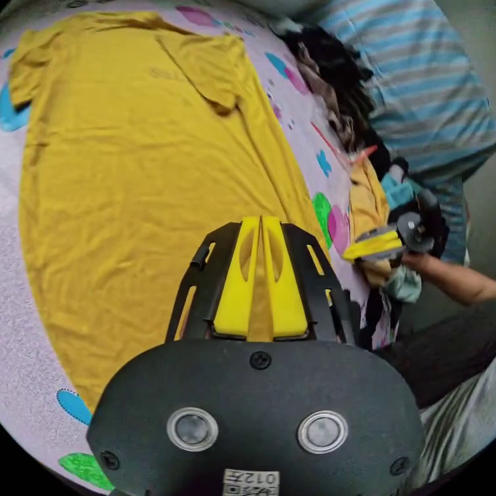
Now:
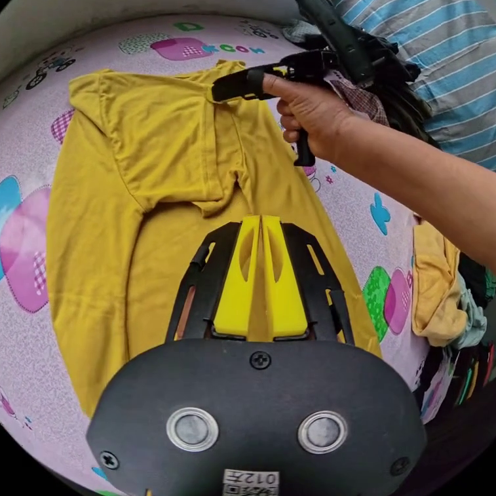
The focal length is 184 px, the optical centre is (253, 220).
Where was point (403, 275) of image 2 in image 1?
[341, 212]
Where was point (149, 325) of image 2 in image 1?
[167, 167]
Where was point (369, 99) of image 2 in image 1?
[327, 88]
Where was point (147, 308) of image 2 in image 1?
[167, 155]
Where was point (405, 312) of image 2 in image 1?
[344, 241]
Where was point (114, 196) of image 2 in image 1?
[157, 84]
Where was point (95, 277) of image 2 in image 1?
[134, 124]
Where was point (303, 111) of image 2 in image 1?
moved
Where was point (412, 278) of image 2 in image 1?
[348, 220]
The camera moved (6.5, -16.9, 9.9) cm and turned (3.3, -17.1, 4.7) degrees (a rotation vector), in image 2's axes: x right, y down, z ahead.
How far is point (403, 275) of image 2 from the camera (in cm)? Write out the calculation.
In image 1: (341, 212)
Lens distortion: too large to triangulate
Estimated depth ~ 36.4 cm
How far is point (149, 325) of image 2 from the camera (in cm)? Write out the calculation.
In image 1: (167, 167)
Lens distortion: too large to triangulate
Estimated depth ~ 16.6 cm
